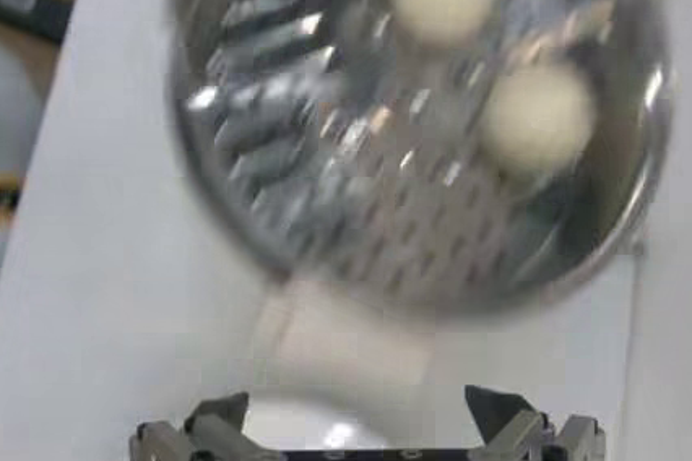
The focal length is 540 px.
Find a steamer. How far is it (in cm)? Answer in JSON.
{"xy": [301, 180], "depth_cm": 32.6}
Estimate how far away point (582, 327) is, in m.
0.541
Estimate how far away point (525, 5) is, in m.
0.363
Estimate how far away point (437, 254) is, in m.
0.346
